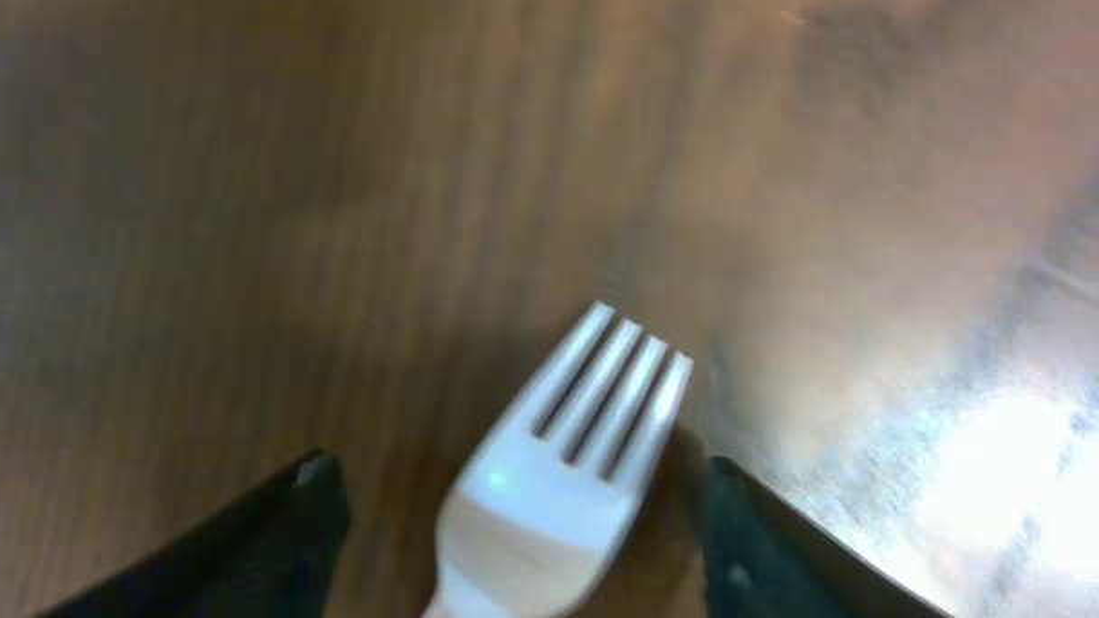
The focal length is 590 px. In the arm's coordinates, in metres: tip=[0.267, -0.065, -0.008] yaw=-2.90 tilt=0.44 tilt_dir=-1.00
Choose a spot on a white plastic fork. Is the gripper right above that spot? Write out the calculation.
White plastic fork: pixel (564, 447)
Going straight down, the gripper lands at: (518, 495)
Error right in the picture ≈ 0.008 m
Error up in the picture ≈ 0.008 m
Picture right, in the arm's axes = (cos(yaw), sin(yaw)) = (cos(-2.90), sin(-2.90)) = (-0.971, -0.239)
Picture up, in the arm's axes = (-sin(yaw), cos(yaw)) = (0.239, -0.971)
Move = error right × picture right + error up × picture up = 0.008 × (-0.971, -0.239) + 0.008 × (0.239, -0.971) = (-0.006, -0.010) m
New position = tip + move = (0.267, -0.065) + (-0.006, -0.010) = (0.261, -0.075) m
Distance to move = √((-0.006)² + (-0.010)²) = 0.012 m
Lined up (within 0.02 m)? 0.012 < 0.02, so yes
